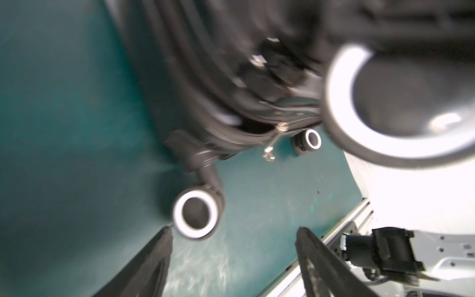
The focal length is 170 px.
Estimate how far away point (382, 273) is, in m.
0.334
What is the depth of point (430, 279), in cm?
28.0
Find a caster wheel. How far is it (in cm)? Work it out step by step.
Position in the image: (307, 140)
Endpoints: (292, 146), (320, 136)
Span in pixels = √((320 - 292)² + (146 - 136)²) = 30 px
True span ≈ 7.1 cm
Distance from the camera = focal length × true span / span in pixels = 170 × 7.1 / 30 = 40.2 cm
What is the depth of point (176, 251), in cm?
19.7
